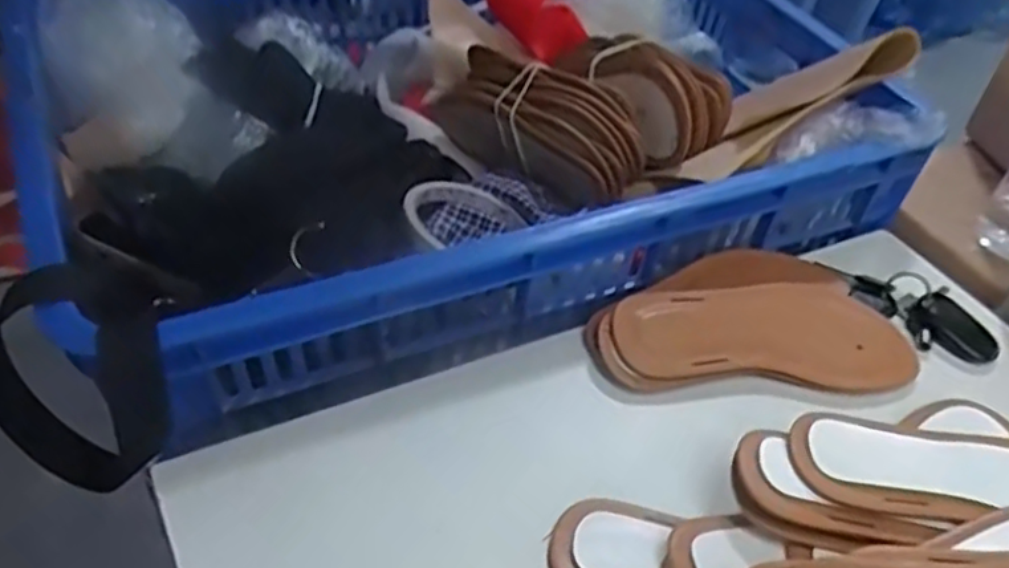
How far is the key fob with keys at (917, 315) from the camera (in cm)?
52.8
